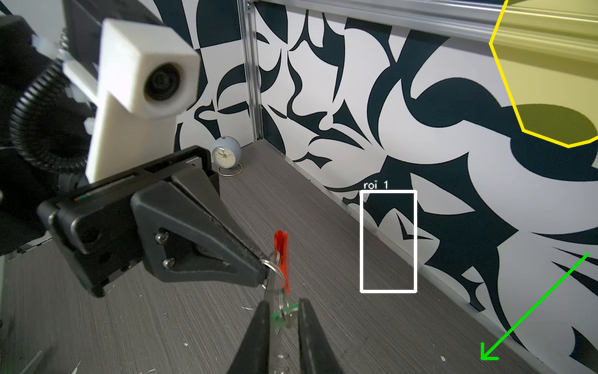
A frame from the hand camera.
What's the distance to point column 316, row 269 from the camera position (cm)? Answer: Approximately 46.5cm
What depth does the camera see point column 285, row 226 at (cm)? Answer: Approximately 53.9cm
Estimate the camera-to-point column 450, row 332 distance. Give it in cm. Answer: Approximately 39.1cm
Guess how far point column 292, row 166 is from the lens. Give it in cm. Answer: Approximately 68.8cm
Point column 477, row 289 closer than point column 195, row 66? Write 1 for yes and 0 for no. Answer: 0
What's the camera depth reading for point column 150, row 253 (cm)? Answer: Approximately 13.0cm
